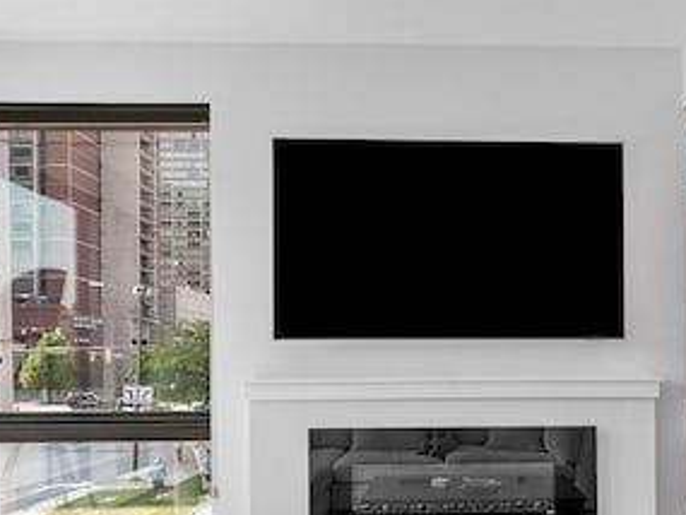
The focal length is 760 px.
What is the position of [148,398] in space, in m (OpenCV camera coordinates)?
(-0.97, 0.73, 4.02)

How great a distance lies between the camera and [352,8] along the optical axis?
11.6 feet

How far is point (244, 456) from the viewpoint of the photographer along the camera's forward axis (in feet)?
12.3

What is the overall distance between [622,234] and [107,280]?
262 centimetres

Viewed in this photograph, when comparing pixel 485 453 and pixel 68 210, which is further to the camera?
pixel 68 210

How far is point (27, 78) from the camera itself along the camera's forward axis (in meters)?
4.11

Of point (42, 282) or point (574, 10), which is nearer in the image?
point (574, 10)

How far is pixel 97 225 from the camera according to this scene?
164 inches

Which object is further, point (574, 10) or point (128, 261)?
point (128, 261)

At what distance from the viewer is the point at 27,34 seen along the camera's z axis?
405 cm

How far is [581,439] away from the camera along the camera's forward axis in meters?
3.48

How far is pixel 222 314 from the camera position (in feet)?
12.6

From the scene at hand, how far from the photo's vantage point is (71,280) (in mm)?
4152

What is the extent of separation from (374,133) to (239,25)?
0.77m

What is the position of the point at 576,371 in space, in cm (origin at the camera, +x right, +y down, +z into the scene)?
(115, 56, 358)

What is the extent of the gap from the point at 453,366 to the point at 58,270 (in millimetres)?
2072

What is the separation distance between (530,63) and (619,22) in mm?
480

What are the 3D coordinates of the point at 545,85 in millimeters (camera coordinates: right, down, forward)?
(1012, -845, 3783)

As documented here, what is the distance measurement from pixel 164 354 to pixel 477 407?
163cm

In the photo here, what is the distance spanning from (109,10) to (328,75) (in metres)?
0.98

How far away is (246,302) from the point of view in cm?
383
